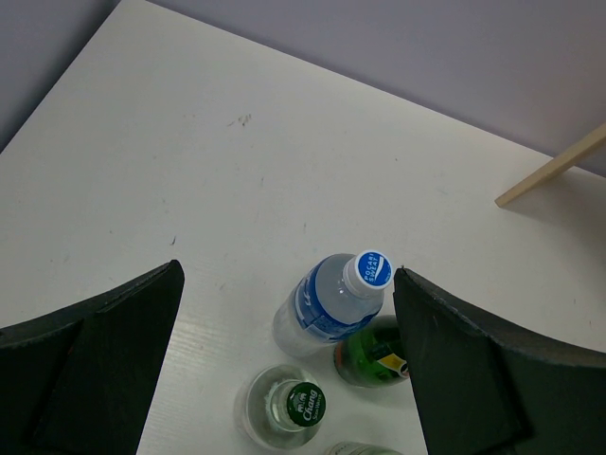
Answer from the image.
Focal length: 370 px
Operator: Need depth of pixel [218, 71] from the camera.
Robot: About 22.5 inches.
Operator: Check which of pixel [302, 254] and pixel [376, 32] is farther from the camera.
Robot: Pixel [376, 32] is the more distant one.
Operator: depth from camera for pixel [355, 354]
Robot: 14.3 inches.
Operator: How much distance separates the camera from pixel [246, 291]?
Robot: The camera is 17.1 inches from pixel [246, 291].
